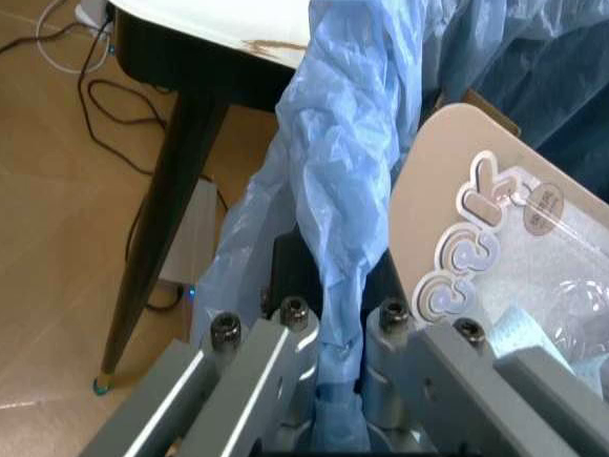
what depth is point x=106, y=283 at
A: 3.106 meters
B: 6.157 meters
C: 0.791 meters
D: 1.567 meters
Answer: C
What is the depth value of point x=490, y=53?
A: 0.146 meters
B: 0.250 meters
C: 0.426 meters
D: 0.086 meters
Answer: A
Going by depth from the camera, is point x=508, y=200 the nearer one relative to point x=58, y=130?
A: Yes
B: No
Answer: A
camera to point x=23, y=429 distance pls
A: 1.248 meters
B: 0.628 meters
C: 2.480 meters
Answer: B
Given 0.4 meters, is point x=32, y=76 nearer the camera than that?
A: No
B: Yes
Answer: A
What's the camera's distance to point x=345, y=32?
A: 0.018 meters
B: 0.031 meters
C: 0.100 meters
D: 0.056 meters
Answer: C
